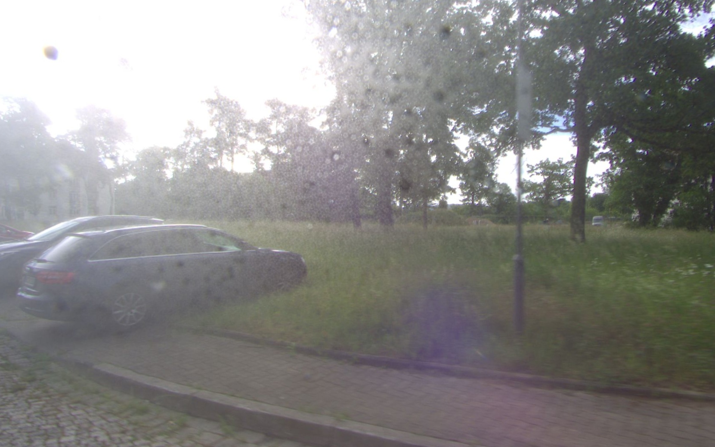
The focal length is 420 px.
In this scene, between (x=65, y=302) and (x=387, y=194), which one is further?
(x=387, y=194)

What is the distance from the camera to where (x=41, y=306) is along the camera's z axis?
5479 mm

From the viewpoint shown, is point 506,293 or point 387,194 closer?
point 506,293

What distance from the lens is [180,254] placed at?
673cm

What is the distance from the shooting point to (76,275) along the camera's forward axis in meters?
5.63

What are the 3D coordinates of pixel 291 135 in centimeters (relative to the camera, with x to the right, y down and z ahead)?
(-989, -1280, 6398)

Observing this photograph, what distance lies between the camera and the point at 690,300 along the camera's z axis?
481 centimetres

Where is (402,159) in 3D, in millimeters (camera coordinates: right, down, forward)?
(3840, -5224, 35504)

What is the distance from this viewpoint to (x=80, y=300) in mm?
5617

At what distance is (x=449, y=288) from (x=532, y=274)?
3.62ft

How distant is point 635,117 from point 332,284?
21.0m

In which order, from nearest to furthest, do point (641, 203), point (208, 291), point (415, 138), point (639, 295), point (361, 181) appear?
point (639, 295) → point (208, 291) → point (415, 138) → point (361, 181) → point (641, 203)

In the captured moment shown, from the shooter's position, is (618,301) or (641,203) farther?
(641,203)

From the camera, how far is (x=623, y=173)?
4717 centimetres

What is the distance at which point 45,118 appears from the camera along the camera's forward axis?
62866mm

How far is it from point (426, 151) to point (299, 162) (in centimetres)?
3691

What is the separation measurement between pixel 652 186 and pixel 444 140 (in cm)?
2440

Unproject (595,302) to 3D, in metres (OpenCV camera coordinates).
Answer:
(2.92, 0.92, 5.08)

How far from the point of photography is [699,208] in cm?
3341

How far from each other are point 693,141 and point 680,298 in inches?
762

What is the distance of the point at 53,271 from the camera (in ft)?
18.3

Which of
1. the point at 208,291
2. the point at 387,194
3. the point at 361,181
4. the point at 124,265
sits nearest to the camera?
the point at 124,265

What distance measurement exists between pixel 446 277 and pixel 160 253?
4.89m
